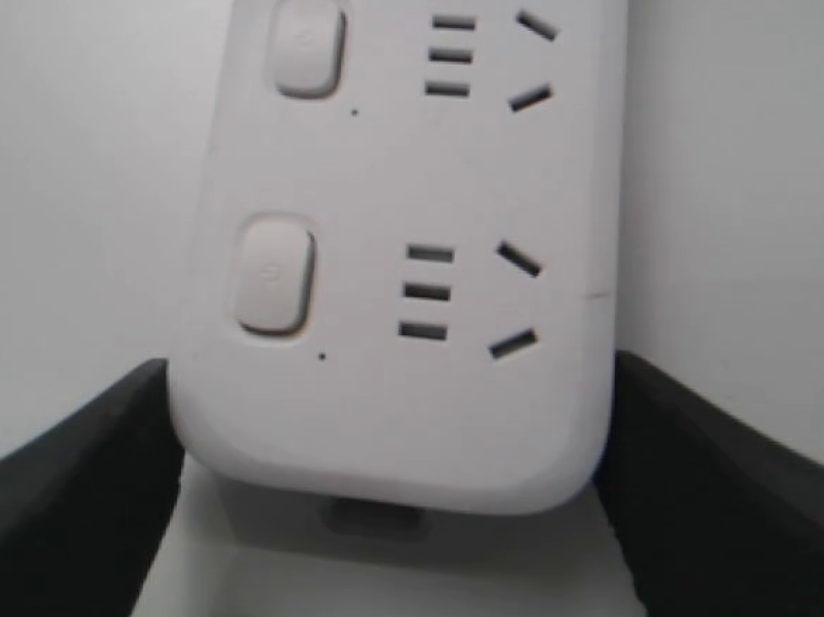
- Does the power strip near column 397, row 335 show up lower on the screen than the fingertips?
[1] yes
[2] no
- [2] no
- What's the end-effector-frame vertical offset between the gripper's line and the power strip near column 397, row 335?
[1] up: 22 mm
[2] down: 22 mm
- [1] up: 22 mm
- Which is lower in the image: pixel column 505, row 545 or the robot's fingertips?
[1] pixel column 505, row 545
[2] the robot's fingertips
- [1] pixel column 505, row 545
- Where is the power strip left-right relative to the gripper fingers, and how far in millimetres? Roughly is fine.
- right: 1 mm
